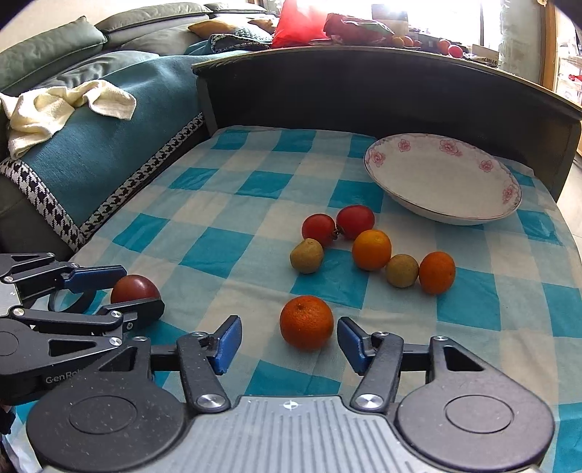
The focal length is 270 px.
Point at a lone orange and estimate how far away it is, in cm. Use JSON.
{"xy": [306, 322], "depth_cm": 15.7}
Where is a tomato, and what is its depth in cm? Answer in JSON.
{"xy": [135, 287], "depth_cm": 17.7}
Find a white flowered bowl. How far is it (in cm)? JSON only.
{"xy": [440, 178], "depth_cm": 27.1}
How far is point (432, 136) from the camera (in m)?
0.298
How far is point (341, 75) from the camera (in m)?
0.306
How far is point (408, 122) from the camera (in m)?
0.323
